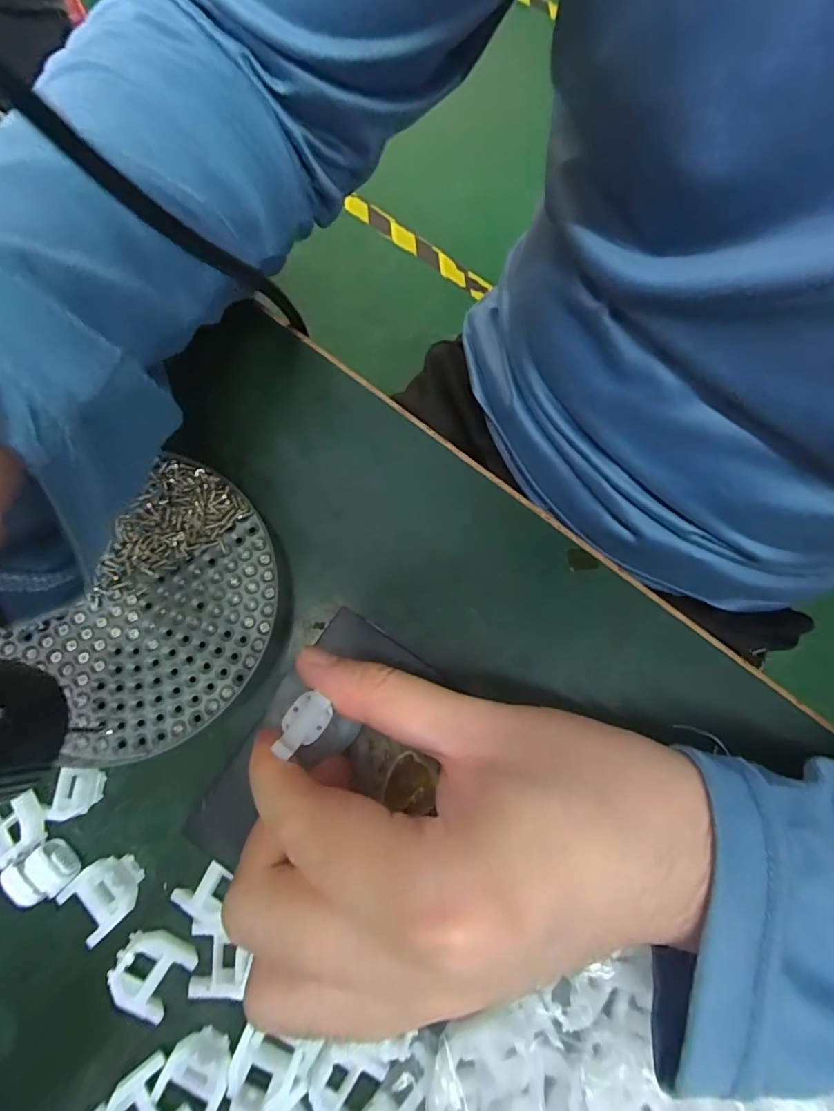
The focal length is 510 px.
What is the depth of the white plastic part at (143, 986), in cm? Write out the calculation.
Opposite edges: (173, 934), (124, 1012)
Real span ≈ 3.1 cm
Apparent span = √((173 − 124)² + (1012 − 934)²) = 92 px
Depth = focal length × real span ÷ apparent span = 510 × 3.1 ÷ 92 = 17.2 cm
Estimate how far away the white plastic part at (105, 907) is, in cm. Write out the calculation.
Opposite edges: (132, 855), (89, 949)
Real span ≈ 3.5 cm
Apparent span = √((132 − 89)² + (949 − 855)²) = 103 px
Depth = focal length × real span ÷ apparent span = 510 × 3.5 ÷ 103 = 17.3 cm
